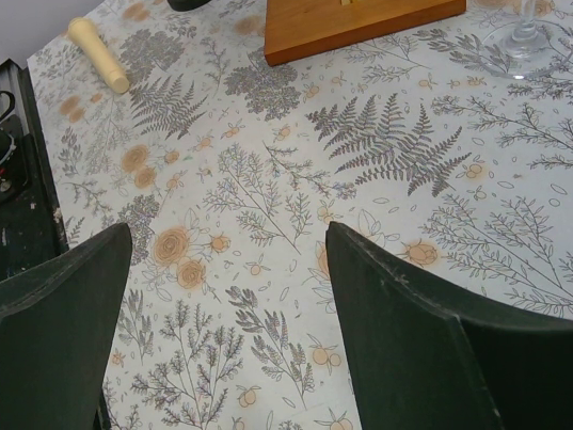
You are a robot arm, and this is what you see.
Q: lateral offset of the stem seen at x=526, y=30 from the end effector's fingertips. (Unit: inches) 10.0in to the right
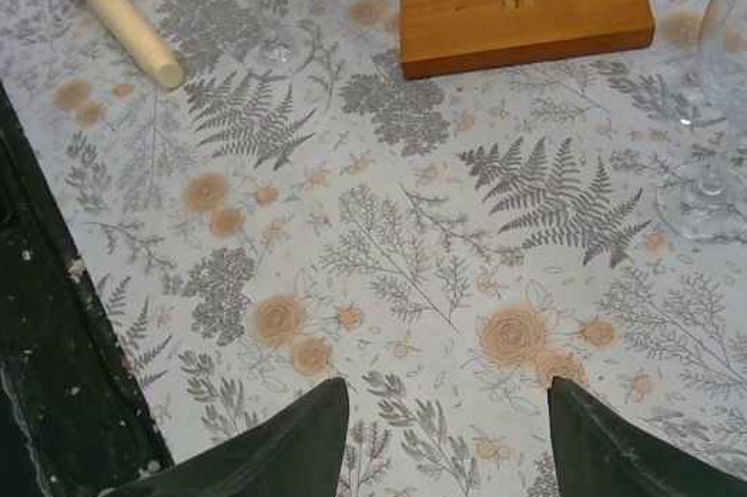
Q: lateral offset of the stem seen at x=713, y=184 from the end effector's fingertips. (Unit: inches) 7.1in to the right
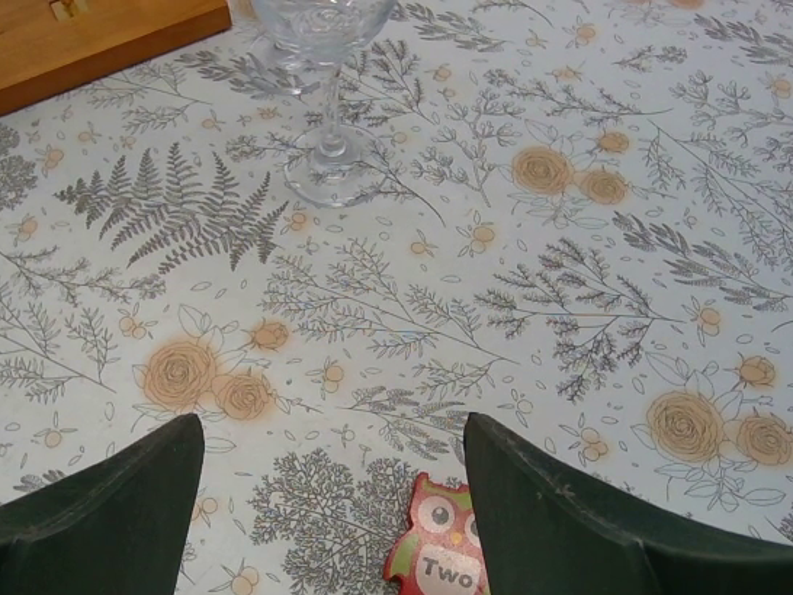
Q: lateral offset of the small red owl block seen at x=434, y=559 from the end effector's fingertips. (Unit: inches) 1.8in to the right
